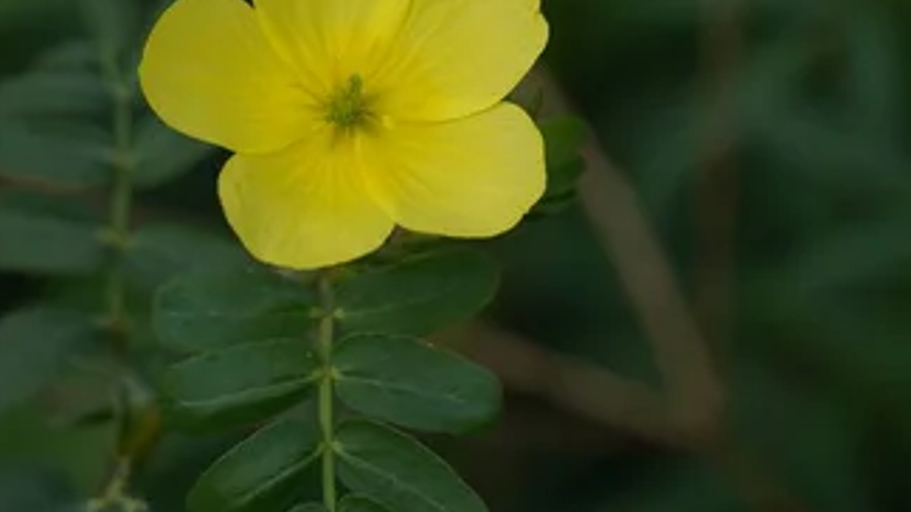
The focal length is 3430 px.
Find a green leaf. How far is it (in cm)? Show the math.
Pixel: (414, 384)
Edges: (333, 364), (499, 406)
Apparent size = sqrt((499 - 333)^2 + (406 - 364)^2) = 171 px
True size: about 1.0 cm
Distance = focal length * true size / apparent size = 3430 * 1.0 / 171 = 20.1 cm
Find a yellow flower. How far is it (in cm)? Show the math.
Pixel: (358, 85)
Edges: (144, 57), (535, 125)
Apparent size = sqrt((535 - 144)^2 + (125 - 57)^2) = 397 px
True size: about 2.4 cm
Distance = focal length * true size / apparent size = 3430 * 2.4 / 397 = 20.7 cm
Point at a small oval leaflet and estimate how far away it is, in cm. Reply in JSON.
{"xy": [411, 485], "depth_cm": 20.2}
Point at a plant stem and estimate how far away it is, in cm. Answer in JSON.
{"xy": [327, 406], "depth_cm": 20.5}
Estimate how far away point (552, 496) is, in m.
0.35
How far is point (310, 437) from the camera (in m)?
0.20
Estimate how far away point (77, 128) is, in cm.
23.1
